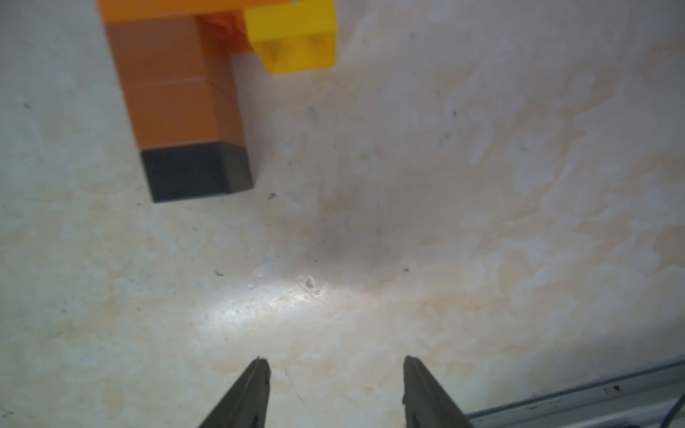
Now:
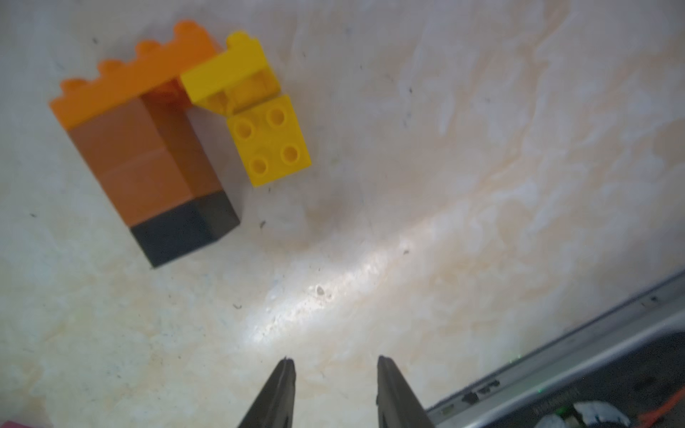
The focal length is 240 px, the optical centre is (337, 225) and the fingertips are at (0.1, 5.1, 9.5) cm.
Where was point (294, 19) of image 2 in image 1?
[365, 6]
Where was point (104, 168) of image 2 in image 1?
[134, 78]
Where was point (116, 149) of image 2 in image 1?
[152, 63]
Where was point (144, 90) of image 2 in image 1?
[202, 12]
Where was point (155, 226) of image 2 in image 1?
[170, 158]
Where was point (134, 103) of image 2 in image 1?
[188, 21]
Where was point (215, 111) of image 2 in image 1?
[264, 62]
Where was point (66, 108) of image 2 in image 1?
[113, 3]
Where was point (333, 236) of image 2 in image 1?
[339, 231]
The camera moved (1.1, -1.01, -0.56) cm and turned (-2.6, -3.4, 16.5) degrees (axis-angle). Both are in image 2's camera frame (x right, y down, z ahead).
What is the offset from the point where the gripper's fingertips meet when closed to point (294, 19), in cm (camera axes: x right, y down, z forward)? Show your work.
In image 1: (365, 6)
Lens distortion: small
Without the rotation = (365, 6) rotated by (2.6, 3.4, -16.5) degrees = (313, -16)
Shift in y = -16 - 19 = -35 px
Pixels from centre = -16 - 225 = -241 px
Depth = (focal length * move down - pixels from centre * move ahead) / shift = (240 * (-1.01) - (-241) * (-0.56)) / (-35) = (-242.4 - 134.96) / (-35) = -377.36 / (-35) = 10.8 cm
Right of the camera ≈ -1.9 cm
Down from the camera ≈ -8.7 cm
Offset = (right, down, depth) - fingertips = (-1.9, -8.7, 10.8) - (0.1, 5.1, 9.5) = (-2.0, -13.8, 1.3) cm
Between the fingers? no
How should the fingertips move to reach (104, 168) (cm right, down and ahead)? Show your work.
In image 1: (134, 78)
Lens distortion: small, but non-square pixels can throw off triangulation
Depth ≈ 9.2 cm
Right of the camera = (x - centre x) * depth / focal length = (104 - 337) * 9.2 / 240 = -8.9 cm
Down from the camera = (y - centre y) * depth / focal length = (168 - 225) * 9.2 / 240 = -2.2 cm
Offset = (right, down, depth) - fingertips = (-8.9, -2.2, 9.2) - (0.1, 5.1, 9.5) = (-9.0, -7.3, -0.3) cm
Between the fingers? no
